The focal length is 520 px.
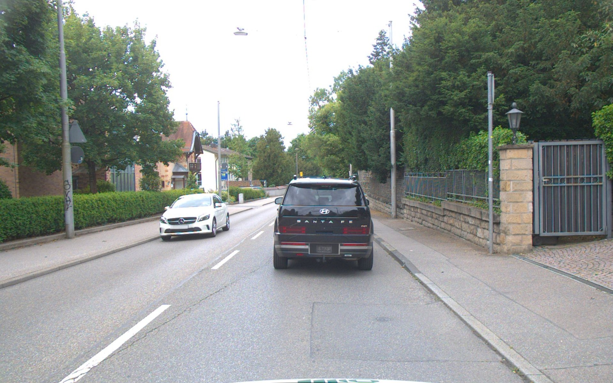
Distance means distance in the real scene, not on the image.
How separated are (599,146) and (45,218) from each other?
16032mm

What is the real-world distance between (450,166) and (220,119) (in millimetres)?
33395

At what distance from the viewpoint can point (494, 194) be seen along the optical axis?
11.6 meters

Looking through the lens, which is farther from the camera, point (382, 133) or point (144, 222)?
point (144, 222)

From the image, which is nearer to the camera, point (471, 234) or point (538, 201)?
point (538, 201)

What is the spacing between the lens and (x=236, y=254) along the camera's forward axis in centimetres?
1204

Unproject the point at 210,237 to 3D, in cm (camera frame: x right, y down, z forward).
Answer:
(-334, 156, 1708)

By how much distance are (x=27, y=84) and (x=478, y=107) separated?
41.6 ft

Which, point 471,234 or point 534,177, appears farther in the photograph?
point 471,234

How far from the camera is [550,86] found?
39.8 feet

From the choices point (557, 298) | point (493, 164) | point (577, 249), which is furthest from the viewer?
point (493, 164)

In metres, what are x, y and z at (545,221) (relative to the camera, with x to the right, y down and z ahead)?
(4.73, 0.63, 10.41)

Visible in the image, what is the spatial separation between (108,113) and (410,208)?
1573 centimetres

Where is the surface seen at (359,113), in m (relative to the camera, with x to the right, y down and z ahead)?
(2.75, -4.10, 29.42)

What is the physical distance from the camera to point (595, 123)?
1023 cm

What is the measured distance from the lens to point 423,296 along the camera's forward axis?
7586 mm

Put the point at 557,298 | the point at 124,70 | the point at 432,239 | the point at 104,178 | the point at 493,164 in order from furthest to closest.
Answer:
the point at 104,178
the point at 124,70
the point at 432,239
the point at 493,164
the point at 557,298

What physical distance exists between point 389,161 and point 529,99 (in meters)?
11.3

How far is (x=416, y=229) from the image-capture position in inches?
692

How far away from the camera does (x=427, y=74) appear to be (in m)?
13.3

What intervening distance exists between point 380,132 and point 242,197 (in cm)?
3333

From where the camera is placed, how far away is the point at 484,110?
13030 mm

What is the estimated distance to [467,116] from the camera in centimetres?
1241
